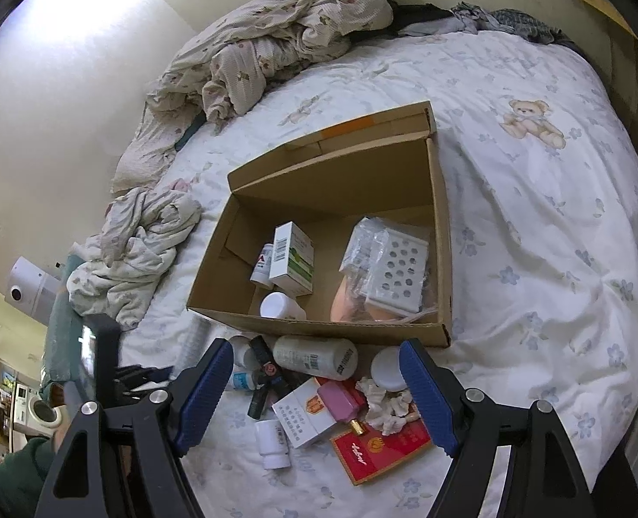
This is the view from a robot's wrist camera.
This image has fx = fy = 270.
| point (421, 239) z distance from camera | 0.259 m |
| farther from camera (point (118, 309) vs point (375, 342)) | point (118, 309) |
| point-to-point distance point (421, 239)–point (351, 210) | 0.117 m |
